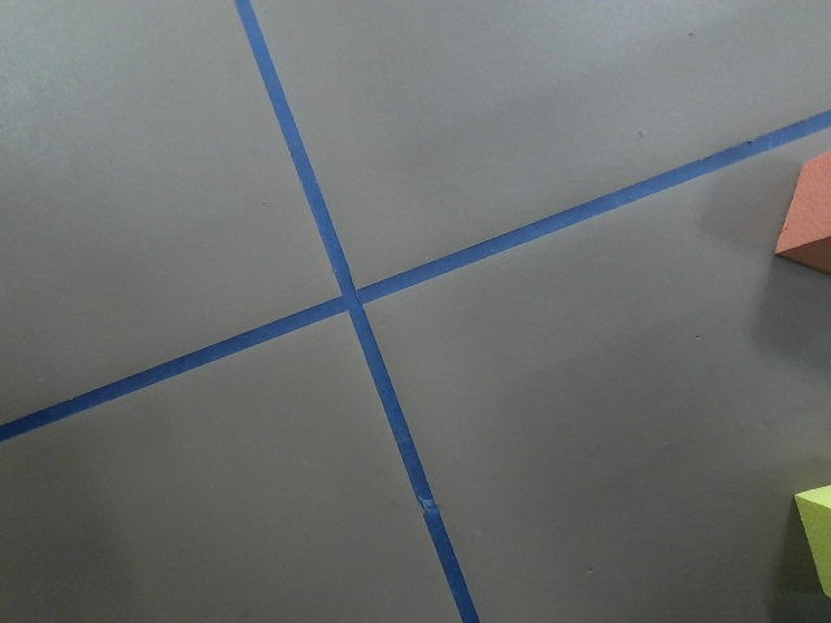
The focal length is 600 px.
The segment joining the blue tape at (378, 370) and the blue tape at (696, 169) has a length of 9.2 in.
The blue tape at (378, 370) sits 14.9 in from the camera.
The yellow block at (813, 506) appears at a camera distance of 13.3 in.
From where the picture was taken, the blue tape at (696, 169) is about 14.8 in away.
